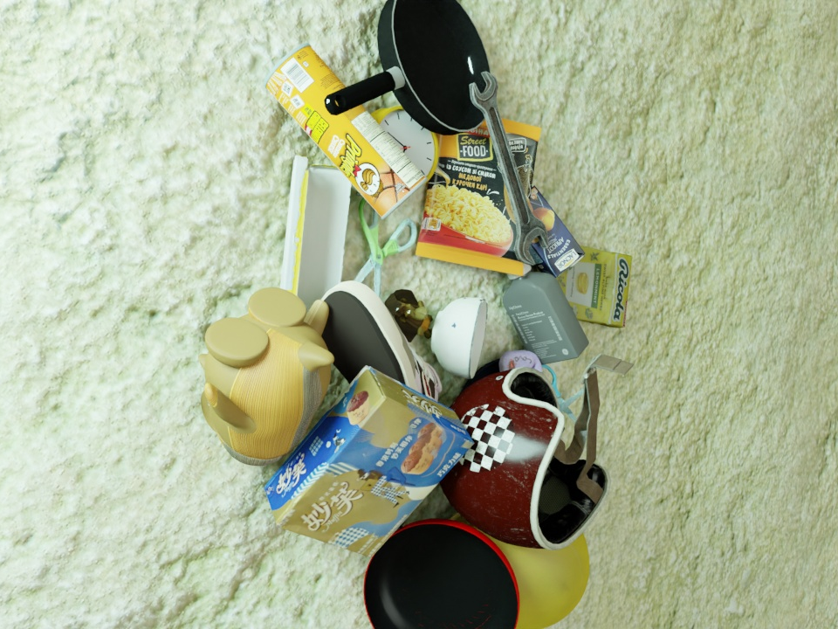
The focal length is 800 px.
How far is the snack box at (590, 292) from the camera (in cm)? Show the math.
Opposite edges: (595, 248), (595, 323)
True size across the line of sight ≈ 11.9 cm
Apparent size = 323 − 248 = 75 px
Distance from the camera = focal length × true size / apparent size = 800 × 11.9 / 75 = 126.9 cm
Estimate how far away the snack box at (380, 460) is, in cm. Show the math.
Opposite edges: (424, 395), (306, 536)
True size across the line of sight ≈ 22.0 cm
Apparent size = √((424 − 306)² + (536 − 395)²) = 184 px
Distance from the camera = focal length × true size / apparent size = 800 × 22.0 / 184 = 95.7 cm
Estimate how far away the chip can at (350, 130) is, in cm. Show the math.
Opposite edges: (282, 59), (407, 197)
True size across the line of sight ≈ 22.7 cm
Apparent size = √((407 − 282)² + (197 − 59)²) = 186 px
Distance from the camera = focal length × true size / apparent size = 800 × 22.7 / 186 = 97.6 cm
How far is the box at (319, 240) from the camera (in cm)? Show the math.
Opposite edges: (322, 166), (306, 307)
True size across the line of sight ≈ 17.4 cm
Apparent size = √((322 − 306)² + (307 − 166)²) = 142 px
Distance from the camera = focal length × true size / apparent size = 800 × 17.4 / 142 = 98.0 cm
